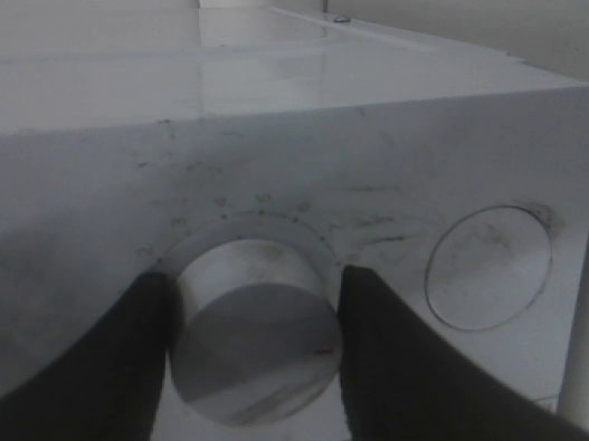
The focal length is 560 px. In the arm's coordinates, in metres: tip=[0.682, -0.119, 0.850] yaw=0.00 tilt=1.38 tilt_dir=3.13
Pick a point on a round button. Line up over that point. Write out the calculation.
Round button: pixel (487, 271)
Where the gripper would land: (251, 311)
Gap right in the picture ≈ -0.008 m, after correcting for the viewing angle (in raw pixels, the point is right of the landing spot)
Gap up in the picture ≈ -0.002 m
Picture right, in the arm's axes = (cos(yaw), sin(yaw)) = (cos(0.00), sin(0.00)) = (1.000, 0.000)
Picture up, in the arm's axes = (-sin(yaw), cos(yaw)) = (0.000, 1.000)
Move = gap right × picture right + gap up × picture up = -0.008 × (1.000, 0.000) + (-0.002) × (0.000, 1.000) = (-0.008, -0.002) m
New position = tip + move = (0.682, -0.119) + (-0.008, -0.002) = (0.674, -0.121) m
Distance to move = √((-0.008)² + (-0.002)²) = 0.008 m
Lined up before moving (within 0.02 m)? 0.008 < 0.02, so yes
